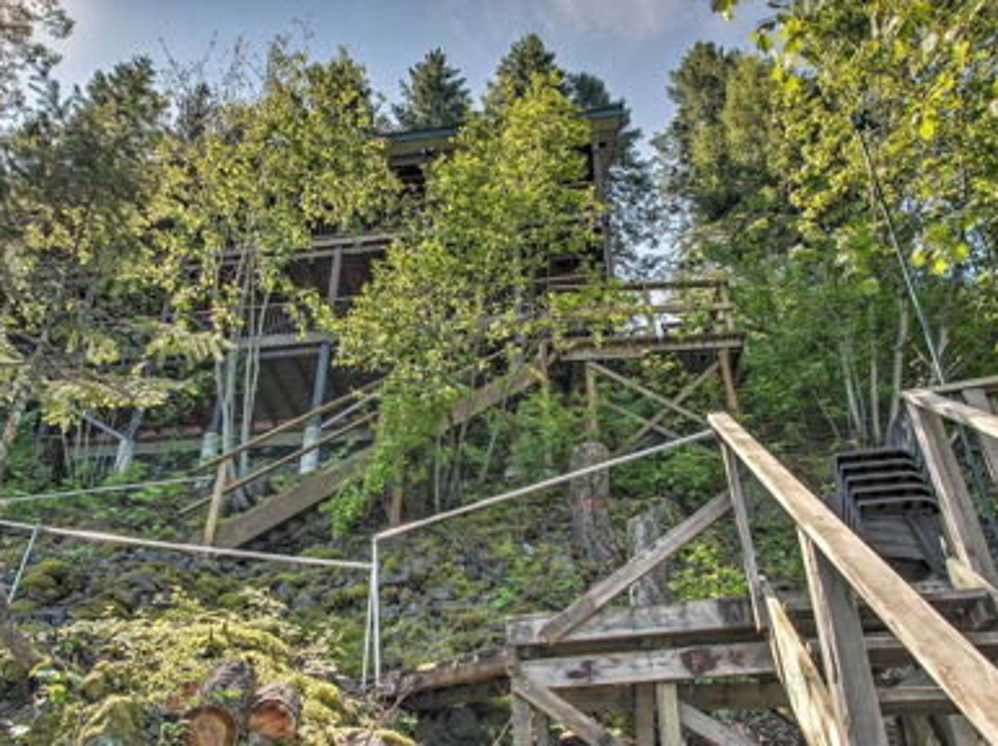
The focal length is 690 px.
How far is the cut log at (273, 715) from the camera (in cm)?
320.5
